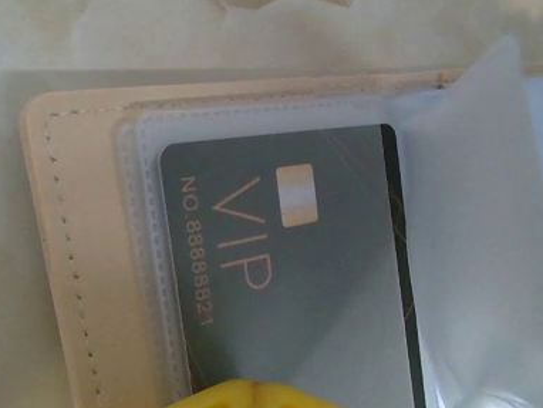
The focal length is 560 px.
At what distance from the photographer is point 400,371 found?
0.117 meters

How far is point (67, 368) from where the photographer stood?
0.087 metres

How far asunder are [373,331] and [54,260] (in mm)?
63

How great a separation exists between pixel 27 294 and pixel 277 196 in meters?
0.046

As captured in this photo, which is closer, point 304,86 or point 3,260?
point 3,260

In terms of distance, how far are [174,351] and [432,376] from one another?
0.202 ft

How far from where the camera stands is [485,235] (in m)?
0.119

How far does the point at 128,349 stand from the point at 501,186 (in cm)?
8.3

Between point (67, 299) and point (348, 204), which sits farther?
point (348, 204)

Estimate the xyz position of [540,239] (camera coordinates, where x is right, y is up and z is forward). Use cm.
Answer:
(5.7, -0.8, 12.1)

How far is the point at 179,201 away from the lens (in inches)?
3.70

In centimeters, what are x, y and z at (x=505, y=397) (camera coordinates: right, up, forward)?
(4.9, -4.1, 11.9)

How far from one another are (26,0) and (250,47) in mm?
44

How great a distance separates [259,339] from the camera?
9.9cm

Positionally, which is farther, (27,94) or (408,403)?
(408,403)

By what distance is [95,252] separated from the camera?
0.088 meters

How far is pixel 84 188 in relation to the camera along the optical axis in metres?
0.088

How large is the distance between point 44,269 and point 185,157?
0.029m

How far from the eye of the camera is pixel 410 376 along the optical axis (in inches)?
4.68

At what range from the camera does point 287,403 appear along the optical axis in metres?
0.082

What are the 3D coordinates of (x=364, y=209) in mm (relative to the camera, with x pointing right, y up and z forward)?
(19, -1, 115)
